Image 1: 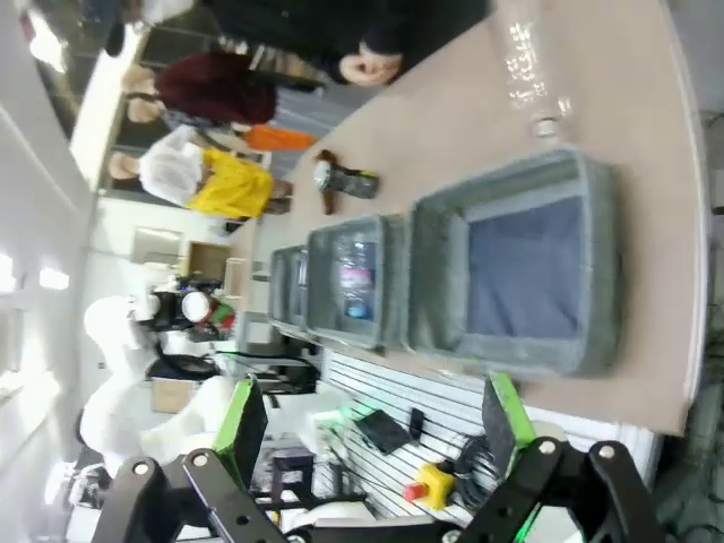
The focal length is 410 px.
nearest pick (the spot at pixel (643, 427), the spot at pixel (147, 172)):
The spot at pixel (643, 427)
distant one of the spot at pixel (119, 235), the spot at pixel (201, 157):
The spot at pixel (119, 235)
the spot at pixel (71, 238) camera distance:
410 centimeters
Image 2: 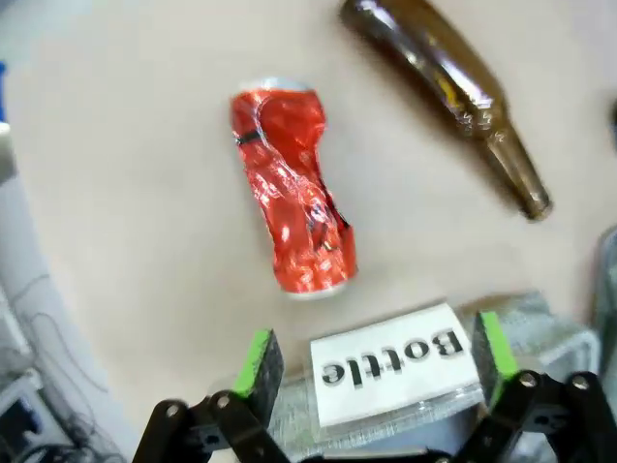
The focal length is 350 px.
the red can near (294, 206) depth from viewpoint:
19 centimeters
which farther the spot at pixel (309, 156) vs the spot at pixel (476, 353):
The spot at pixel (309, 156)
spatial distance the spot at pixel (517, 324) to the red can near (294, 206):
18 centimeters
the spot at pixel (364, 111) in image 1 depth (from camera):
94 centimeters
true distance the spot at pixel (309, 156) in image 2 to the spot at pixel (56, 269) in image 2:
23 centimeters
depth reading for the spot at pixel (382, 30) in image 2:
18 centimeters
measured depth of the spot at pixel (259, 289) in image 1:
351 centimeters
